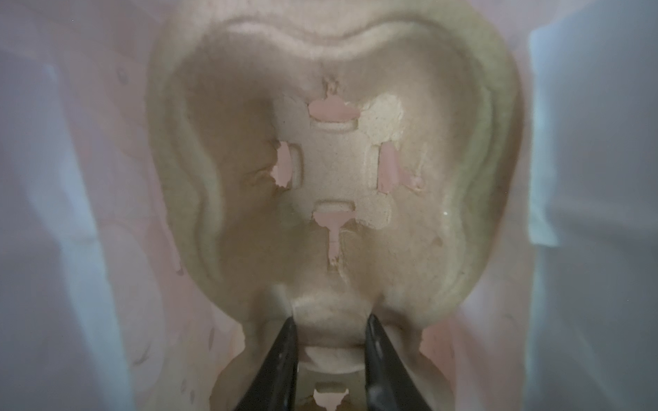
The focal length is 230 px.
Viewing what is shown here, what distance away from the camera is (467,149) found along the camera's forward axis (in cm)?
7.4

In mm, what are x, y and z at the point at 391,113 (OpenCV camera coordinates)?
(25, -35, 93)

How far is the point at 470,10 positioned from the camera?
60mm

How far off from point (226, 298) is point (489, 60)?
0.110 meters

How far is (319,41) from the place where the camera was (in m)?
0.066

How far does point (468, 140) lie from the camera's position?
0.241 feet

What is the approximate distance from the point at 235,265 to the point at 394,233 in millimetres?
70

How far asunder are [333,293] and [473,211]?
5.7 cm

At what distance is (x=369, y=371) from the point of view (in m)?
0.081

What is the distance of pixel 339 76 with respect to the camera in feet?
0.249

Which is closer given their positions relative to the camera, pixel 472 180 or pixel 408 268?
pixel 472 180

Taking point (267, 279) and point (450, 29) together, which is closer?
point (450, 29)

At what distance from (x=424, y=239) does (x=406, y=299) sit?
0.90 inches

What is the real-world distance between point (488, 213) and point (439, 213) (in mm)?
15

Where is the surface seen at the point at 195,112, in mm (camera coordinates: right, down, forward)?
(-41, -27, 71)

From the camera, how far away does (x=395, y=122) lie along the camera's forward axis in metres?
0.094

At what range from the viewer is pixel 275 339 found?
8.5 centimetres

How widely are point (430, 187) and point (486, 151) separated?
21 mm

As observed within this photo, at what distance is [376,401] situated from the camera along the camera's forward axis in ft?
0.241

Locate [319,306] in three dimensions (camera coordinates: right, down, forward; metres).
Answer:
(-0.003, 0.036, 0.091)
